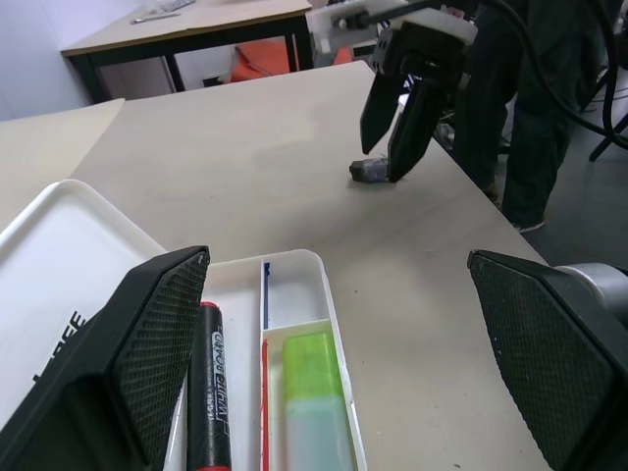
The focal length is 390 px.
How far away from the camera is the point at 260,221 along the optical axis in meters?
0.32

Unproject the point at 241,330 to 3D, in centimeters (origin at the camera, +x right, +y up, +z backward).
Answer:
(-4.2, -5.4, -22.8)

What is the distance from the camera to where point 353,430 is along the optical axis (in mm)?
167

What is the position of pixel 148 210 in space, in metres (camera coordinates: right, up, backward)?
(-0.154, 0.026, -0.362)

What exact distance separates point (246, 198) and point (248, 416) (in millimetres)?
212

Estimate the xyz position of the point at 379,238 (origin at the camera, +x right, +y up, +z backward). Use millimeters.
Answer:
(49, -1, -287)

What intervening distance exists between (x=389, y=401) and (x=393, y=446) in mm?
21

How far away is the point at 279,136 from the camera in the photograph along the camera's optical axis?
46.5cm

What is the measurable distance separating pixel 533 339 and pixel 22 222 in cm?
19.0

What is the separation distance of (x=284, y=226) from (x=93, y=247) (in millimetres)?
148

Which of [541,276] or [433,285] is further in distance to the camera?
[433,285]

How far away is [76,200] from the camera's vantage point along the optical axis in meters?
0.20

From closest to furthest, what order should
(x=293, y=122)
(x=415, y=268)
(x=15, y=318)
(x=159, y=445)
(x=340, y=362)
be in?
1. (x=159, y=445)
2. (x=15, y=318)
3. (x=340, y=362)
4. (x=415, y=268)
5. (x=293, y=122)

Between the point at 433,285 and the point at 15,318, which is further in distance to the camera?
the point at 433,285

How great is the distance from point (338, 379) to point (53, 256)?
0.478 feet

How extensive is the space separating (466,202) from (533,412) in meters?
0.26

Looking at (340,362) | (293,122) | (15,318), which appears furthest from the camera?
(293,122)

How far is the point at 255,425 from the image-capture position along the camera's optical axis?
18.2cm

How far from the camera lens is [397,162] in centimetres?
30.1

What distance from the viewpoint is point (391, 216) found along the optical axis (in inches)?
12.17

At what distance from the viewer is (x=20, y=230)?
0.530ft

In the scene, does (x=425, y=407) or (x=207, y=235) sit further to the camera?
(x=207, y=235)

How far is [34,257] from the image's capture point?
0.543 ft
